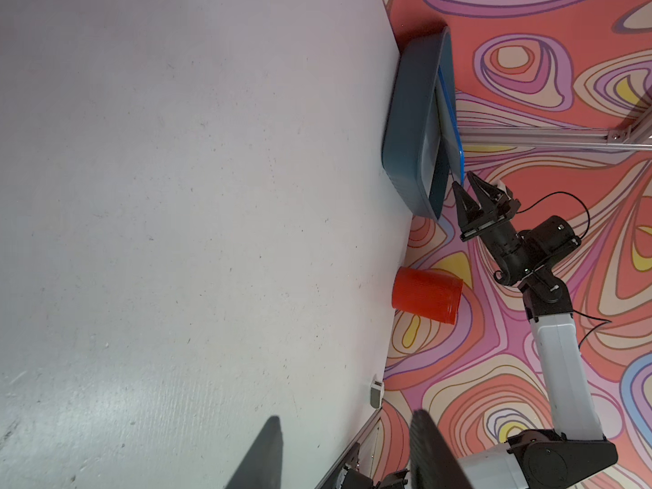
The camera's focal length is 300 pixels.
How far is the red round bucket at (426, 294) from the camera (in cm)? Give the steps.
Actual size ≈ 10.9 cm
Opposite edges: (422, 316), (431, 270)
Apparent size = sqrt((431 - 422)^2 + (316 - 270)^2) = 47 px
Depth = focal length * actual size / apparent size = 300 * 10.9 / 47 = 69.6 cm
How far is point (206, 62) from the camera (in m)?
0.196
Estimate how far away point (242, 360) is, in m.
0.279
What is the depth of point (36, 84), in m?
0.128
